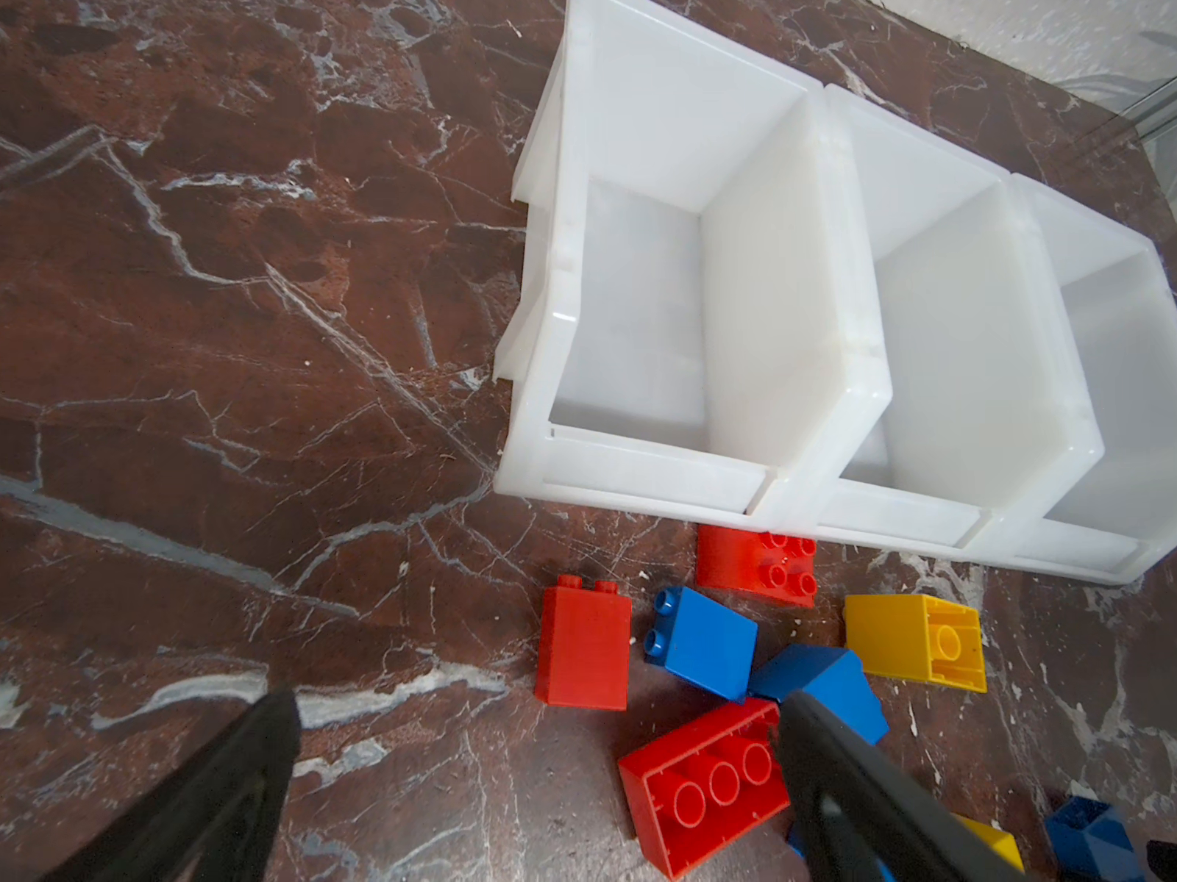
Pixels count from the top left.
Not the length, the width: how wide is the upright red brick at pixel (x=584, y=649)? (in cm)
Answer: Approximately 3.6 centimeters
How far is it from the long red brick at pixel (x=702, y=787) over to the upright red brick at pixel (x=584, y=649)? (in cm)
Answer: Approximately 6.4 centimeters
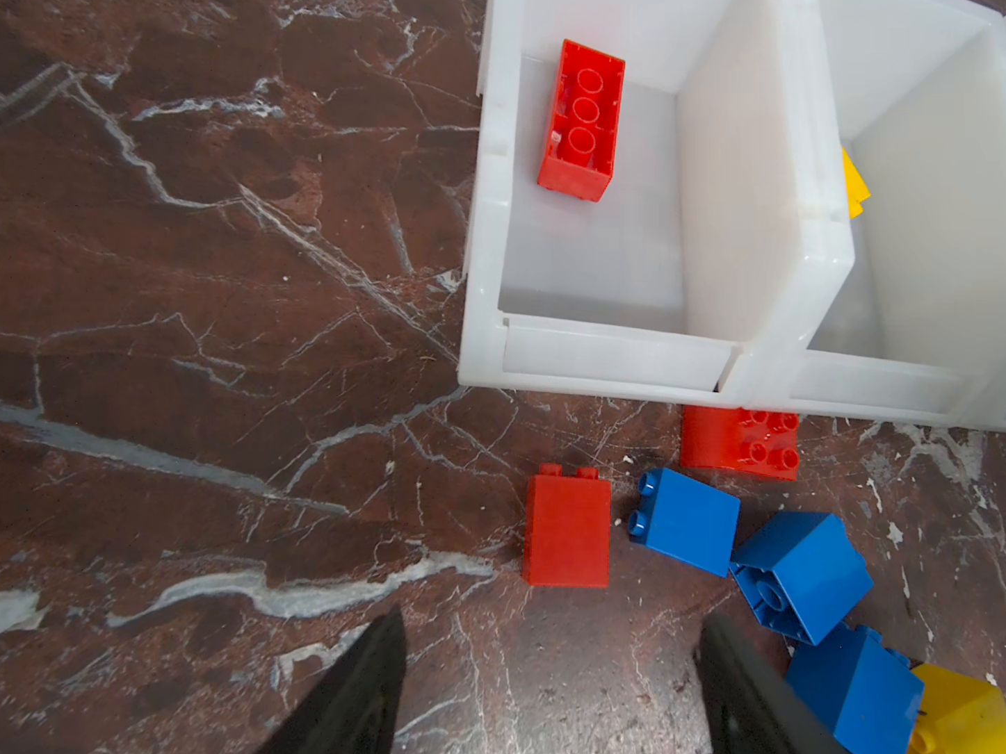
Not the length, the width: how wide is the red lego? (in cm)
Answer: Approximately 3.4 centimeters
